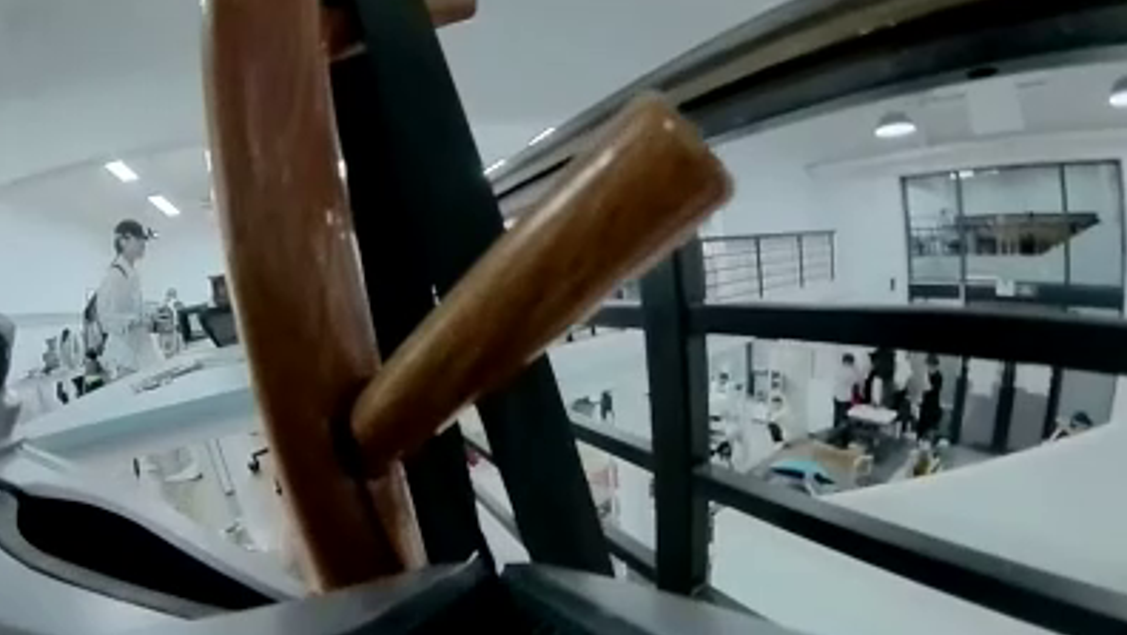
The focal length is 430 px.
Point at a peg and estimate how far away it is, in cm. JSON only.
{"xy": [525, 277], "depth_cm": 5.8}
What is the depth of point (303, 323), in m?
0.089
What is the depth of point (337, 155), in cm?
9.1
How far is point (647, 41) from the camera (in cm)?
308.6
